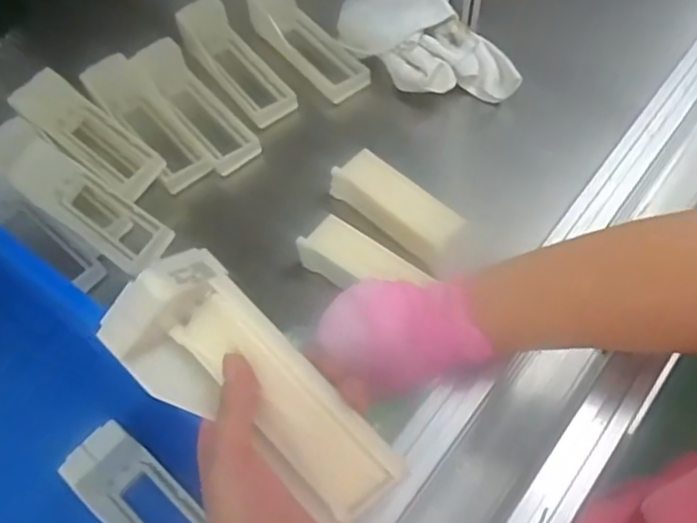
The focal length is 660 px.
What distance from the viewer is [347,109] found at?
0.711 meters

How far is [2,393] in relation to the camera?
573 mm

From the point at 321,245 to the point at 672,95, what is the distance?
30.9 cm

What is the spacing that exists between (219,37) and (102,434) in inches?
18.29

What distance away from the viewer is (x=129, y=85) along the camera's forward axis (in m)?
0.702

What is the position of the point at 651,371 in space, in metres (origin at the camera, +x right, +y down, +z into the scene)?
(0.183, 0.067, 0.397)

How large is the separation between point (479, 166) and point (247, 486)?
475 millimetres

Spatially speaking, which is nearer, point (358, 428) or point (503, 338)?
point (358, 428)

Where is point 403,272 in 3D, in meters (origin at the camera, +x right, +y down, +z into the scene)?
(0.045, 0.009, 0.542)

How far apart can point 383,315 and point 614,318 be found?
0.427ft

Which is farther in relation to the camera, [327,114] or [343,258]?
[327,114]

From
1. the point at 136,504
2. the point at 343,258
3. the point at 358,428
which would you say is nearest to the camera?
the point at 358,428

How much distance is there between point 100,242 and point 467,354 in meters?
0.365

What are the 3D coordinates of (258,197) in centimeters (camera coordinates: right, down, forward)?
(-9.1, -6.5, 65.8)

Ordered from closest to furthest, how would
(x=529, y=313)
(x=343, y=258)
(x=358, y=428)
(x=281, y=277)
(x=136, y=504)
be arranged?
(x=358, y=428)
(x=529, y=313)
(x=136, y=504)
(x=343, y=258)
(x=281, y=277)

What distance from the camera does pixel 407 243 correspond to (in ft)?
1.965

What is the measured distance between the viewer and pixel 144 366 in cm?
32.2

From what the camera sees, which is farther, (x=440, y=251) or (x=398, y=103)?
(x=398, y=103)

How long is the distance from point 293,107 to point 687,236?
45.4 cm

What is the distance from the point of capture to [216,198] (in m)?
0.657

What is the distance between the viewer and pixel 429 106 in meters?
0.706

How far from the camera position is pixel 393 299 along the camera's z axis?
1.333 ft

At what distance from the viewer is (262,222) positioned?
2.116 ft
